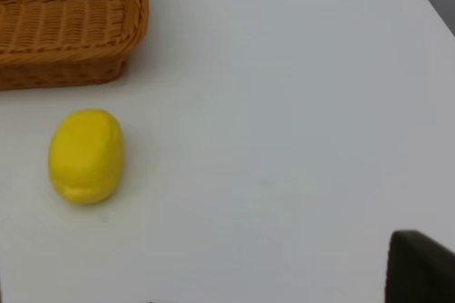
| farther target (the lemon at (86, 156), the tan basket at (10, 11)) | the tan basket |
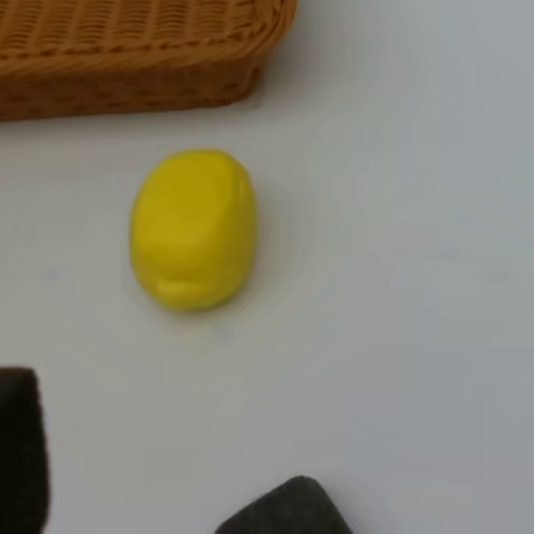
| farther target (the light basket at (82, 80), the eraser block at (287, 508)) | the light basket |
